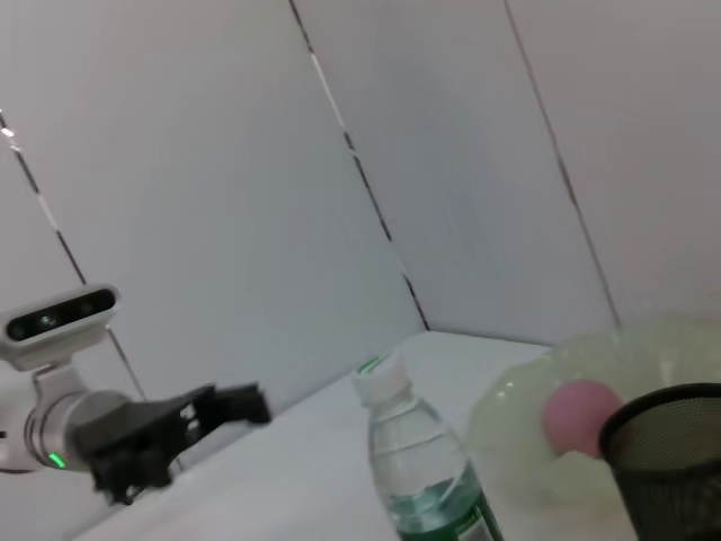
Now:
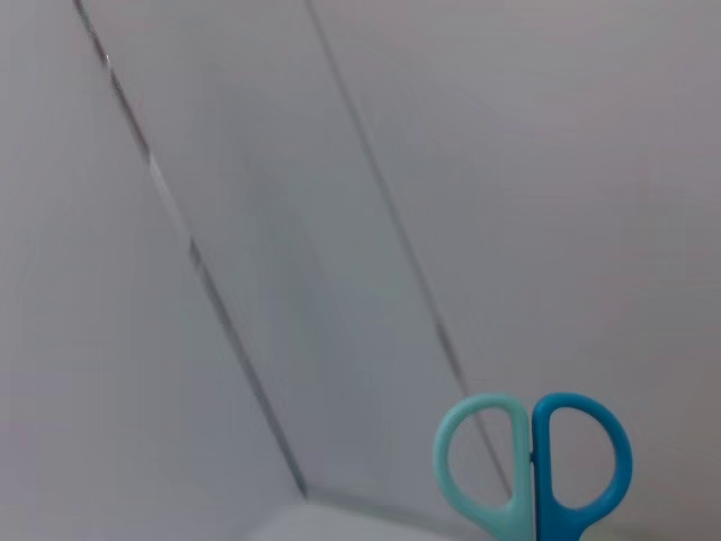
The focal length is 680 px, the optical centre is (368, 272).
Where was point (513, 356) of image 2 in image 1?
[624, 180]
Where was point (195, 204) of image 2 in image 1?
[342, 74]
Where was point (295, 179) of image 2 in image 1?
[434, 37]
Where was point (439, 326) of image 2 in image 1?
[559, 161]
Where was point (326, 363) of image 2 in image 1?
[454, 212]
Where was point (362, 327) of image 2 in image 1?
[488, 172]
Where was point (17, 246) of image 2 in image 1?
[199, 108]
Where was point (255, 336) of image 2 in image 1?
[391, 195]
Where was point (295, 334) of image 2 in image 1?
[428, 188]
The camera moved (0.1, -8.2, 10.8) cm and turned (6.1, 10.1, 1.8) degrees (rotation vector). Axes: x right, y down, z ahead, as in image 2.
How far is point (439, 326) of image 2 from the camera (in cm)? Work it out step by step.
Same point in image 1: (559, 161)
Lens distortion: small
With the camera's turn undone = (559, 161) rotated by (-6.1, -10.1, -1.8) degrees = (431, 233)
Parallax in y = 233 - 326 = -93 px
Pixels from centre = 233 - 272 = -39 px
Depth = (focal length * move down - pixels from centre * move ahead) / parallax = (680 * (-8.2) - (-39) * 10.8) / (-93) = (-5576 - (-421.2)) / (-93) = -5154.8 / (-93) = 55.4 cm
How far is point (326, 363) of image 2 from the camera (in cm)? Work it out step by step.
Same point in image 1: (454, 212)
Lens distortion: small
With the camera's turn undone = (454, 212) rotated by (-6.1, -10.1, -1.8) degrees = (333, 284)
Parallax in y = 284 - 363 = -79 px
Pixels from centre = 284 - 272 = 12 px
Depth = (focal length * move down - pixels from centre * move ahead) / parallax = (680 * (-8.2) - 12 * 10.8) / (-79) = (-5576 - 129.6) / (-79) = -5705.6 / (-79) = 72.2 cm
